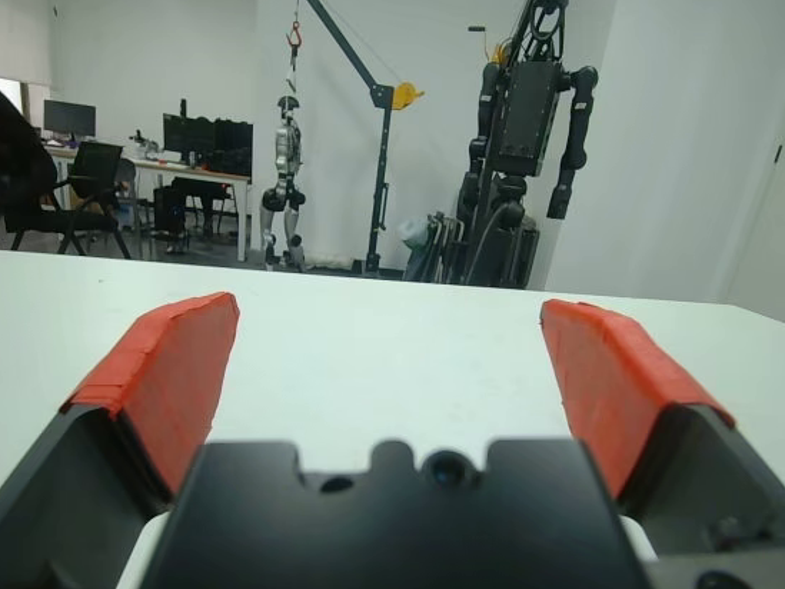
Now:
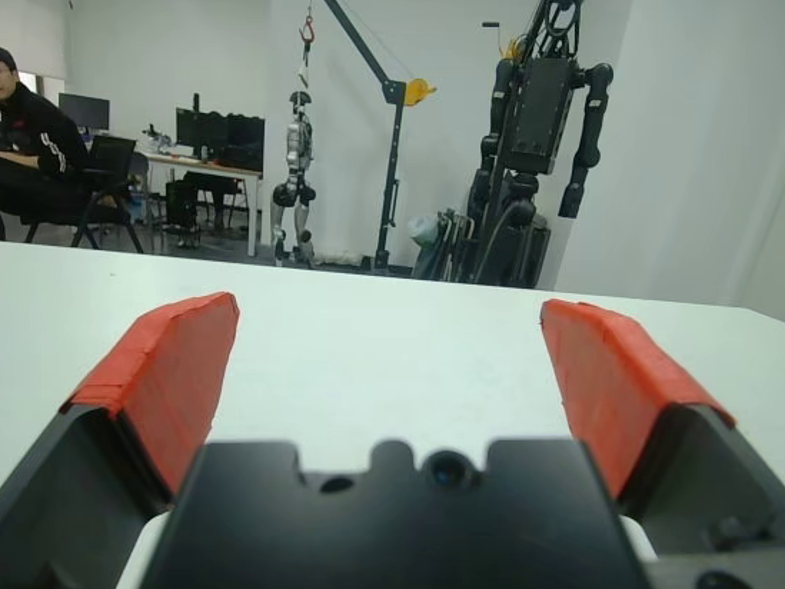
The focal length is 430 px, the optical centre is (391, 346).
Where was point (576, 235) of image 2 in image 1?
[565, 236]
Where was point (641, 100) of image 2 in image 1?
[626, 103]
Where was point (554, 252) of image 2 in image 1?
[543, 253]
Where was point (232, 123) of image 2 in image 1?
[220, 128]
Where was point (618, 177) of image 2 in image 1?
[604, 180]
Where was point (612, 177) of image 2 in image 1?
[599, 180]
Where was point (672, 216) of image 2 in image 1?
[659, 216]
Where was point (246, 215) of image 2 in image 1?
[235, 220]
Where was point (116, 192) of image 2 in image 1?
[103, 198]
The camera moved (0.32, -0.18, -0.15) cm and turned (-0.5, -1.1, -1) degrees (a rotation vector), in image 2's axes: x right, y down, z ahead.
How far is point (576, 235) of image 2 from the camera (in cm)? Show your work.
Match in image 1: (565, 236)
Lens distortion: small
Without the rotation = (565, 236) rotated by (0.5, 1.1, 1) degrees = (577, 234)
Shift in x = 577 - 576 = 1 px, too small to triangulate
Depth ≈ 313.0 cm
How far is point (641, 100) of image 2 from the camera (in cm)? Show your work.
Match in image 1: (626, 103)
Lens distortion: small
Without the rotation = (626, 103) rotated by (0.5, 1.1, 1) degrees = (642, 100)
Shift in x = 642 - 641 = 1 px, too small to triangulate
Depth ≈ 283.2 cm
